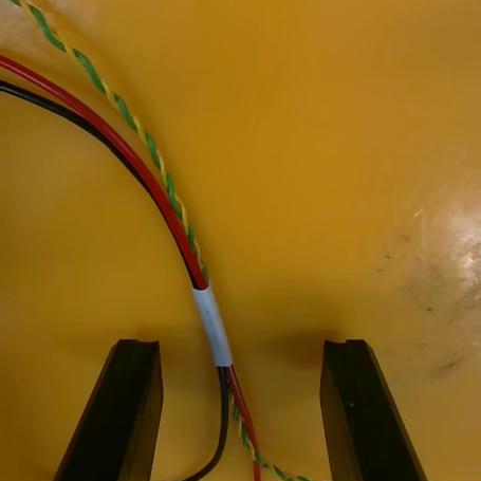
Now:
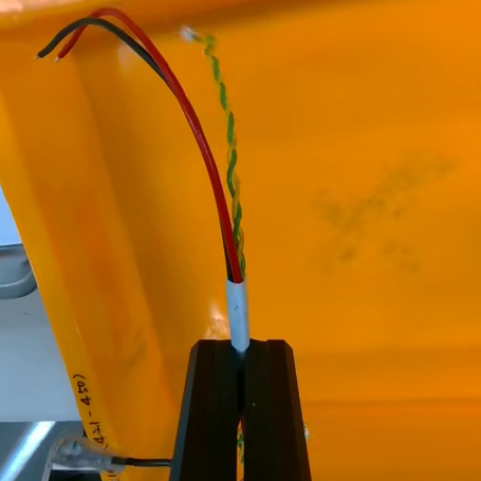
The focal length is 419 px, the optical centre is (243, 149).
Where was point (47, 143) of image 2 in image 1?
out of view
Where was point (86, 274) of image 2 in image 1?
out of view
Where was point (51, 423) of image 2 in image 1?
out of view
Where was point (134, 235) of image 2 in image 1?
out of view
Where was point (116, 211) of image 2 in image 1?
out of view
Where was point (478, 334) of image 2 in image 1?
out of view
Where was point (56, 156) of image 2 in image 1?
out of view
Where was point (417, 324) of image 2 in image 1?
out of view
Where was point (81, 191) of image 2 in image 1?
out of view
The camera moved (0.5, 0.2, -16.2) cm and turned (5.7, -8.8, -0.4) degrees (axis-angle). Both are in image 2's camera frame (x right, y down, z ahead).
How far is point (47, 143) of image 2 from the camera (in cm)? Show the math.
Same point in image 1: out of view, so can't triangulate
Estimated depth ≈ 21.2 cm
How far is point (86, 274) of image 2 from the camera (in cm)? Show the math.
Same point in image 1: out of view, so can't triangulate
Estimated depth ≈ 22.9 cm
